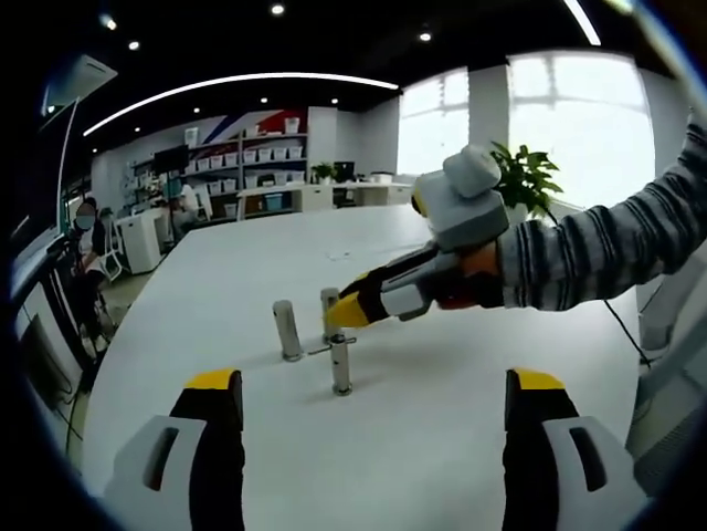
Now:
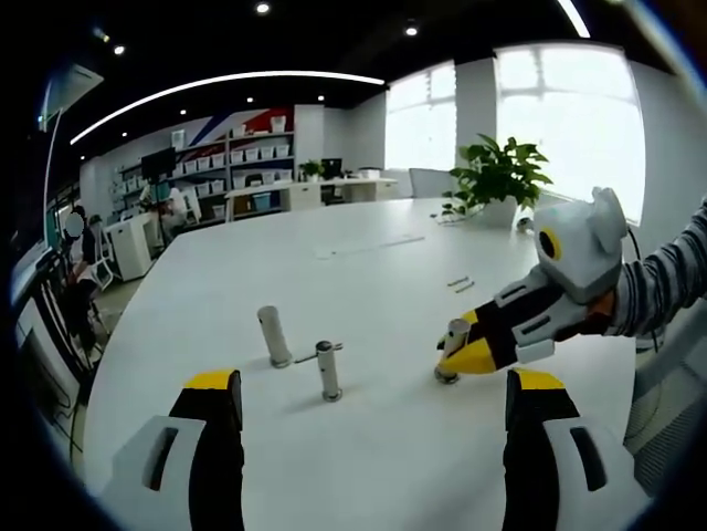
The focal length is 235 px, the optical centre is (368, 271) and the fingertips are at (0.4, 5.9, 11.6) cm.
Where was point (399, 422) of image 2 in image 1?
[408, 415]
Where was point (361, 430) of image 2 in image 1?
[371, 423]
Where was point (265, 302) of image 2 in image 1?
[279, 297]
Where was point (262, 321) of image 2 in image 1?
[276, 314]
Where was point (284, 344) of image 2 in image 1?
[296, 339]
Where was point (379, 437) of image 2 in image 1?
[388, 430]
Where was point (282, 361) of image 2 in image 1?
[293, 355]
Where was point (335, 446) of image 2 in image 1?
[344, 438]
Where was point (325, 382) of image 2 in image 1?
[336, 376]
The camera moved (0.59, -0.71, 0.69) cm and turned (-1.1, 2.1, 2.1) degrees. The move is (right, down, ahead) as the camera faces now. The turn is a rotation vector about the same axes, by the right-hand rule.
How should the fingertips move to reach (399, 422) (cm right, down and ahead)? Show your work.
Same point in image 1: (408, 415)
Lens distortion: too large to triangulate
Depth ≈ 16.4 cm
Right of the camera ≈ 2.6 cm
Down from the camera ≈ 12.5 cm
Offset = (right, down, depth) - fingertips = (2.6, 12.5, 16.4) - (0.4, 5.9, 11.6) = (2.2, 6.6, 4.8) cm
Would closing now pinch that exact spot? no
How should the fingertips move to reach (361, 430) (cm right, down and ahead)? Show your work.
Same point in image 1: (371, 423)
Lens distortion: too large to triangulate
Depth ≈ 15.7 cm
Right of the camera ≈ -0.5 cm
Down from the camera ≈ 12.8 cm
Offset = (right, down, depth) - fingertips = (-0.5, 12.8, 15.7) - (0.4, 5.9, 11.6) = (-0.9, 6.9, 4.1) cm
Would closing now pinch that exact spot? no
